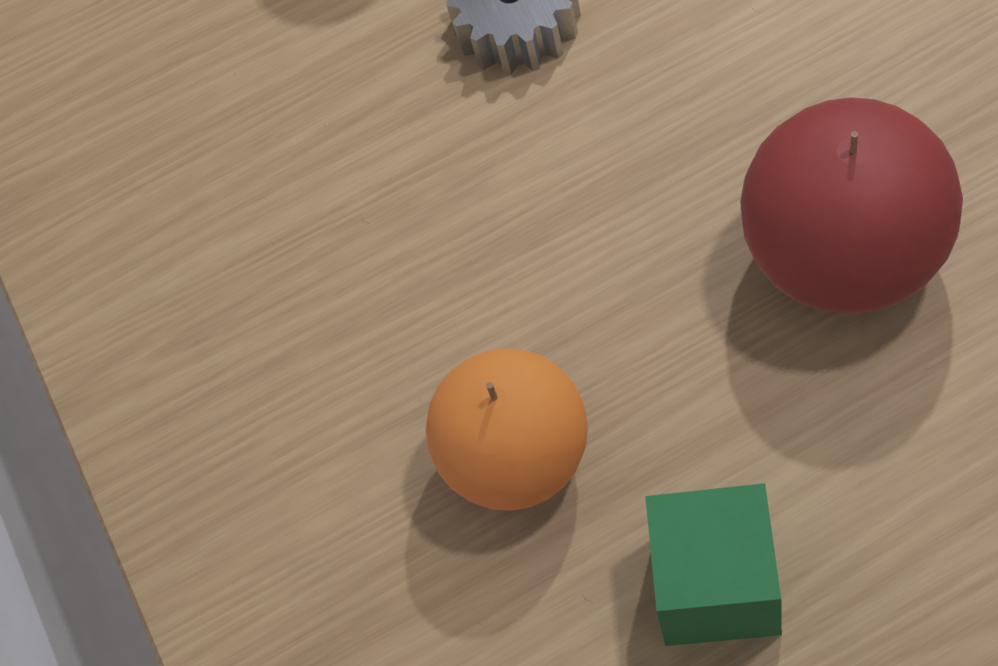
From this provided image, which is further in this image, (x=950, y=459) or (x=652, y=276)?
(x=652, y=276)

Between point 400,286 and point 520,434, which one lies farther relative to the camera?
point 400,286

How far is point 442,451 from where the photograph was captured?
1.831ft

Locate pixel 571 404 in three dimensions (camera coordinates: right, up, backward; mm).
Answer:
(26, -26, -560)

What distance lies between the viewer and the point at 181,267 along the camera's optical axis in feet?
2.19

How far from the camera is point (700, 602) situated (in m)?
0.52

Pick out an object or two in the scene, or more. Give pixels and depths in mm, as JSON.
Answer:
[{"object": "cube", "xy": [714, 565], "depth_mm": 524}]

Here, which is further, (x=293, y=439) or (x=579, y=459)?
(x=293, y=439)

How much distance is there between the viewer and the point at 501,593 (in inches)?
22.64

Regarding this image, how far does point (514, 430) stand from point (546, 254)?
0.12 m

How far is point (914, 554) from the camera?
0.56 meters

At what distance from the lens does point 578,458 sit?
566 mm

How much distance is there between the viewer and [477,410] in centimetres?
55.1

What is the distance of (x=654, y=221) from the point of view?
638mm

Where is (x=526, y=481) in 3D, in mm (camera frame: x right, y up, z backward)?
(10, -53, -552)

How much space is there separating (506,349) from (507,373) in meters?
0.02

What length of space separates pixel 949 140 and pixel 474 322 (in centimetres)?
20.8

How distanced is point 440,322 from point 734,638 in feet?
0.58
